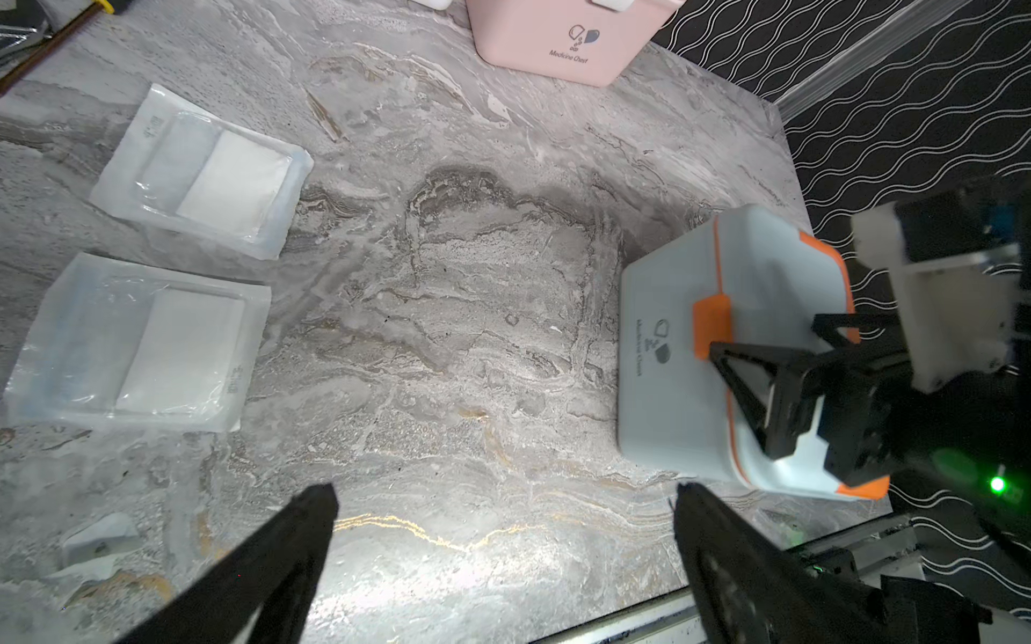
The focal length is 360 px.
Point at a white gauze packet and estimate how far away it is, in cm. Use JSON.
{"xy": [202, 177], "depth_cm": 26.2}
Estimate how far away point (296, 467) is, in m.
0.251
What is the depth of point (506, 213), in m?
0.381
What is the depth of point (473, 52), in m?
0.419
